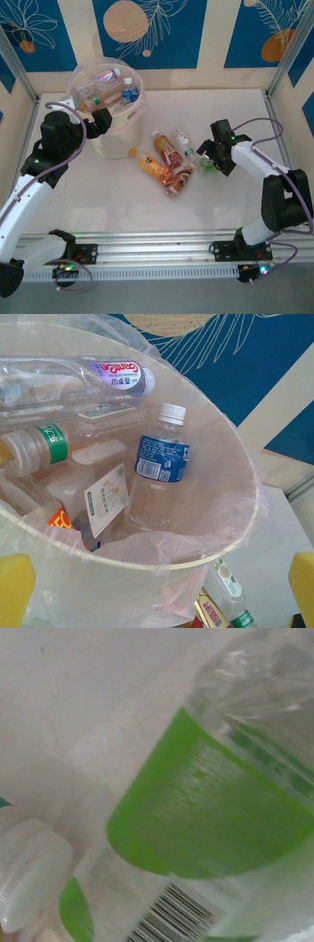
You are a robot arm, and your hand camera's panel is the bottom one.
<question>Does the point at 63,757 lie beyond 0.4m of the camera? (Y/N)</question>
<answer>N</answer>
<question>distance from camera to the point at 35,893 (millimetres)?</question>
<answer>141mm</answer>
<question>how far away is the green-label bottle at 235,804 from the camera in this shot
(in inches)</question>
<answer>3.4in</answer>
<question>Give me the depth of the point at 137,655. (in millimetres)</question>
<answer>144mm</answer>
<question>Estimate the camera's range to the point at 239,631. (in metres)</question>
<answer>0.130m</answer>
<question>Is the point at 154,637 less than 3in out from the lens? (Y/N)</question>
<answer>N</answer>
